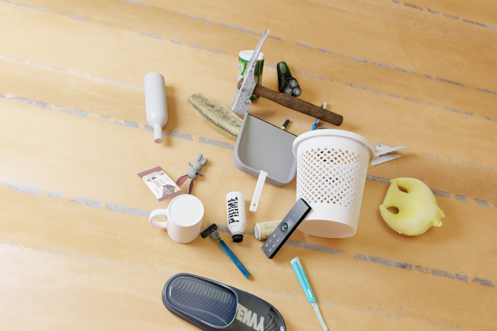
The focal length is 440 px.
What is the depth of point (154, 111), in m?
1.084
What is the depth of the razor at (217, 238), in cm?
96.9
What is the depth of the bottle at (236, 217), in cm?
100.5
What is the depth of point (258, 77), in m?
1.145
